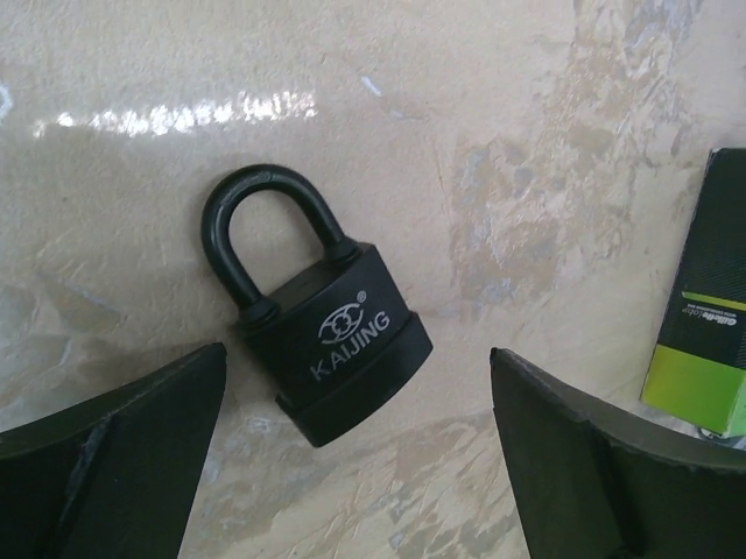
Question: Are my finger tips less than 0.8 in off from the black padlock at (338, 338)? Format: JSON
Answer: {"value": true}

